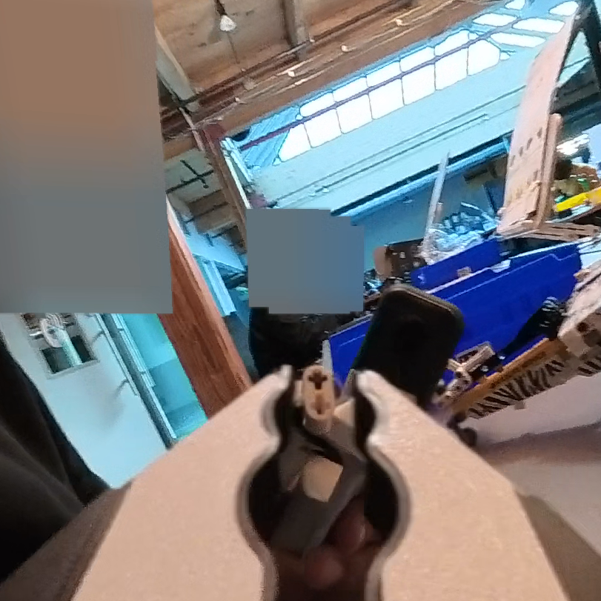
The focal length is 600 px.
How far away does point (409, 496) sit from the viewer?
0.288 feet

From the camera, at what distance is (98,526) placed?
0.273 ft

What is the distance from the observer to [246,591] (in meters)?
0.07

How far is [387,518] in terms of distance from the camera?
0.10 meters

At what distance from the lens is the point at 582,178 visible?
4.89 metres
